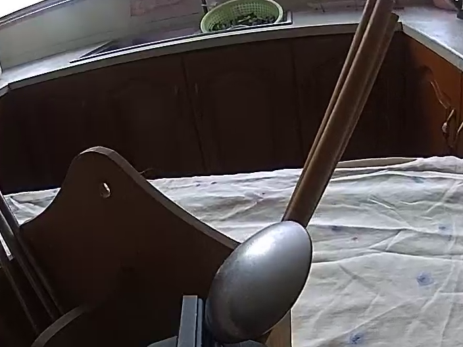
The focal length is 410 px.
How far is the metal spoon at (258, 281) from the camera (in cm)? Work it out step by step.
True size ≈ 2.0 cm
Endpoints: (231, 254), (288, 311)
Size in pixels = sqrt((288 - 231)^2 + (311 - 254)^2) = 81 px
Depth = focal length * true size / size in pixels = 410 * 2.0 / 81 = 10.1 cm
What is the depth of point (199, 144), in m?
1.41
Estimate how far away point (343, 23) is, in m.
1.08
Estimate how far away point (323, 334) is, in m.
0.27
